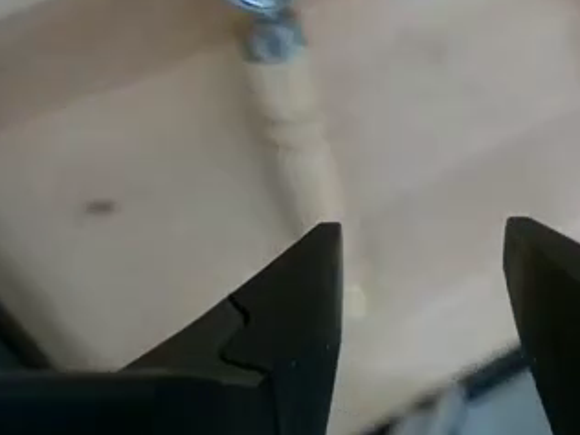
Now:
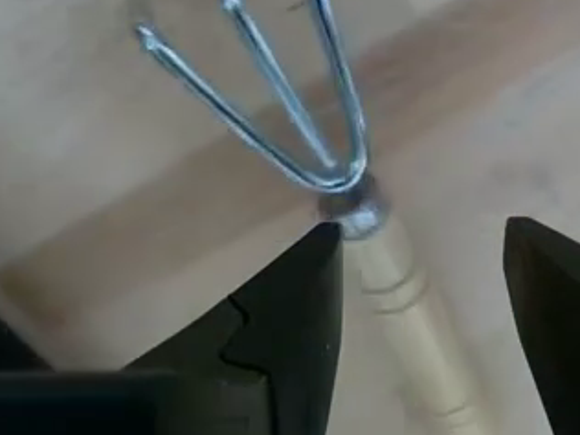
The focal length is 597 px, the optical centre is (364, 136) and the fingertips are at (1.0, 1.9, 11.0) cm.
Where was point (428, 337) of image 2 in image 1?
[326, 181]
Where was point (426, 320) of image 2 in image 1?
[327, 165]
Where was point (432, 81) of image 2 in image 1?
out of view
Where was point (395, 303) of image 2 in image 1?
[297, 136]
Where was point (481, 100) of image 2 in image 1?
out of view
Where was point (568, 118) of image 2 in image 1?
out of view
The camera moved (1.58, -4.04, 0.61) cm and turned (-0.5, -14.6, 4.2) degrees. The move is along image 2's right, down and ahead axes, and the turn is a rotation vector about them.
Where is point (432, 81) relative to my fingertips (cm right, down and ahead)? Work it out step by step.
In image 1: out of view, so can't triangulate
Estimated depth ≈ 14.6 cm
Right of the camera = (x - centre x) * depth / focal length = (432 - 364) * 14.6 / 597 = 1.7 cm
Down from the camera = (y - centre y) * depth / focal length = (81 - 136) * 14.6 / 597 = -1.3 cm
Offset = (right, down, depth) - fingertips = (1.7, -1.3, 14.6) - (1.0, 1.9, 11.0) = (0.7, -3.2, 3.6) cm
If I closed now, would that point be between the fingertips? no
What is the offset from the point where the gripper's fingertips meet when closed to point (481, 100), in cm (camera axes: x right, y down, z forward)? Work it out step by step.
In image 1: out of view, so can't triangulate
Estimated depth ≈ 15.0 cm
Right of the camera = (x - centre x) * depth / focal length = (481 - 364) * 15.0 / 597 = 2.9 cm
Down from the camera = (y - centre y) * depth / focal length = (100 - 136) * 15.0 / 597 = -0.9 cm
Offset = (right, down, depth) - fingertips = (2.9, -0.9, 15.0) - (1.0, 1.9, 11.0) = (1.9, -2.8, 4.0) cm
If I closed now, would that point be between the fingertips? no
